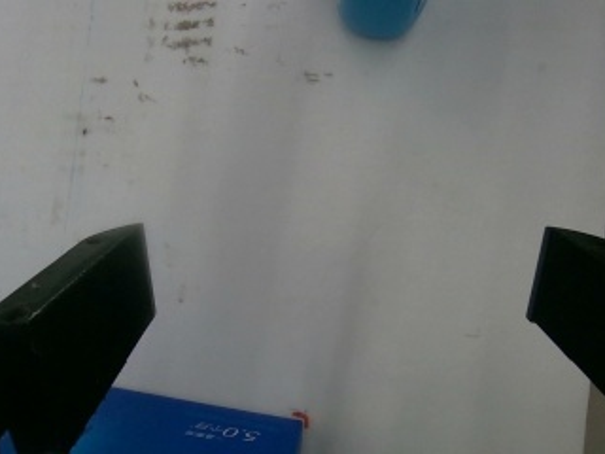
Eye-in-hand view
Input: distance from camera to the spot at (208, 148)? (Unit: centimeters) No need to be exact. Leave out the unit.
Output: 23
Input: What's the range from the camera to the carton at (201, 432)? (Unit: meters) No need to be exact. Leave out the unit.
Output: 0.20
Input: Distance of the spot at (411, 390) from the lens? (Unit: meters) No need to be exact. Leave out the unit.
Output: 0.22
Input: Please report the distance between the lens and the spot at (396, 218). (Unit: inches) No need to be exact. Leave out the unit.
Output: 9
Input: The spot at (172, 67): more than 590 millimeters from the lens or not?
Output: No.
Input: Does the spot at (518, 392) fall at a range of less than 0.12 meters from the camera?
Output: No.
